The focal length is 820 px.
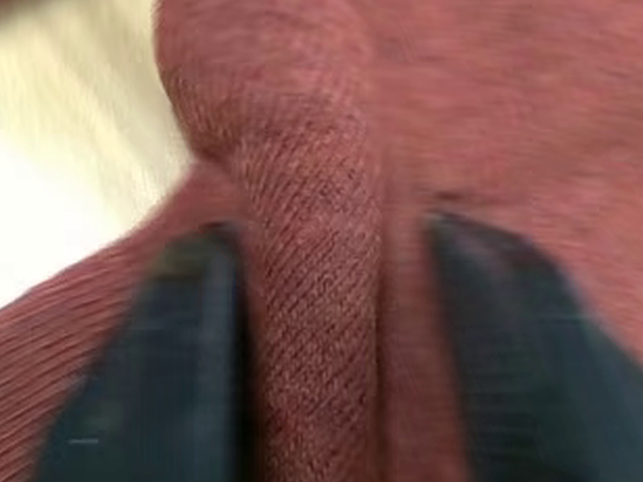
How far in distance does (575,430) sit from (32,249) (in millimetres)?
94

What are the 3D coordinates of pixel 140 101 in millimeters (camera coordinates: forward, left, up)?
(142, 32, 25)

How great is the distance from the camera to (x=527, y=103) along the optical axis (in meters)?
0.131

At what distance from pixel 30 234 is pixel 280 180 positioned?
5.8 centimetres

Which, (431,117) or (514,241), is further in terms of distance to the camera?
(431,117)

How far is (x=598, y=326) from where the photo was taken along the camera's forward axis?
0.076 metres

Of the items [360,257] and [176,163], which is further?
[176,163]

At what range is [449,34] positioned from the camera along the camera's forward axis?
0.135 m

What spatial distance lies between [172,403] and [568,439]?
0.033m

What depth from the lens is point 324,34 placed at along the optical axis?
0.351 feet

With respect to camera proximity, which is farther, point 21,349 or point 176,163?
point 176,163

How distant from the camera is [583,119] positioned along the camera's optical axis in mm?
132

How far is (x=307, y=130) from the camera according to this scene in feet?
0.317

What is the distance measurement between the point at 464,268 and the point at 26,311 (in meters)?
0.053

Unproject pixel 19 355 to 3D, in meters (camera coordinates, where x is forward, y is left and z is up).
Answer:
(0.096, 0.036, -0.013)

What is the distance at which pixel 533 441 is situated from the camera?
71mm

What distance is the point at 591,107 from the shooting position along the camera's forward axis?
5.24 inches

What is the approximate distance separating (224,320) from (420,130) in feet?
0.187

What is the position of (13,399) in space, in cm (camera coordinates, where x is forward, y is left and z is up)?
(9.3, 3.5, -1.8)

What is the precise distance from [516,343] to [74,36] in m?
0.102

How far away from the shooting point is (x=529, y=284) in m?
0.080
